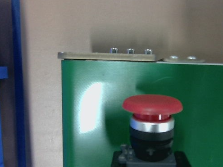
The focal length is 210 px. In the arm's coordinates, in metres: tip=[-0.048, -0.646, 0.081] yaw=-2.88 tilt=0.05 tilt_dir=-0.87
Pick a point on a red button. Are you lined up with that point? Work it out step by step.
Red button: at (151, 115)
Spot straight below the gripper: (152, 163)
Offset right in the picture ≈ 0.000 m
Offset up in the picture ≈ 0.041 m
Picture right, in the arm's axes = (cos(yaw), sin(yaw)) = (cos(-2.88), sin(-2.88)) = (-0.966, -0.259)
Picture up, in the arm's axes = (-sin(yaw), cos(yaw)) = (0.259, -0.966)
Move = offset right × picture right + offset up × picture up = 0.000 × (-0.966, -0.259) + 0.041 × (0.259, -0.966) = (0.011, -0.040) m
New position = tip + move = (-0.048, -0.646) + (0.011, -0.040) = (-0.037, -0.686) m
Length of the move = √(0.011² + (-0.040)²) = 0.041 m
Lined up (within 0.02 m)? 0.041 ≥ 0.02, so no
